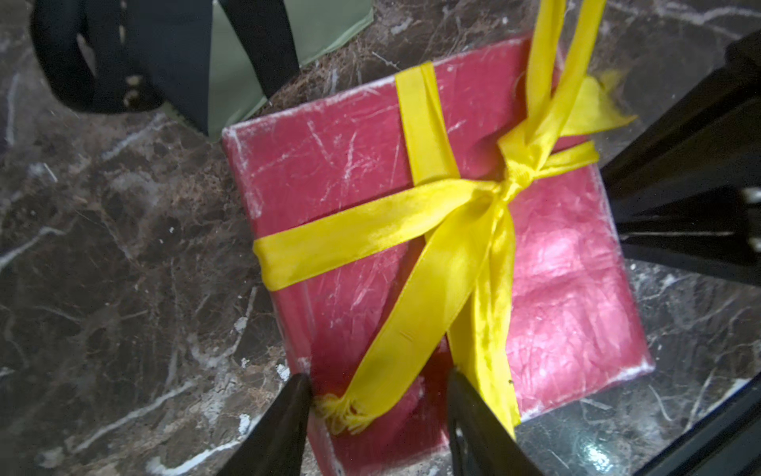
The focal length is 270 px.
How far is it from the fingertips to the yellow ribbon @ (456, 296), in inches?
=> 1.7 inches
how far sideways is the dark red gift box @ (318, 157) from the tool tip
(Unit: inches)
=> Left: 0.8 inches
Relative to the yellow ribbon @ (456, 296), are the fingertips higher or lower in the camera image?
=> Lower
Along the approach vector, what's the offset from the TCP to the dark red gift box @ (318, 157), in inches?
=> 1.3 inches
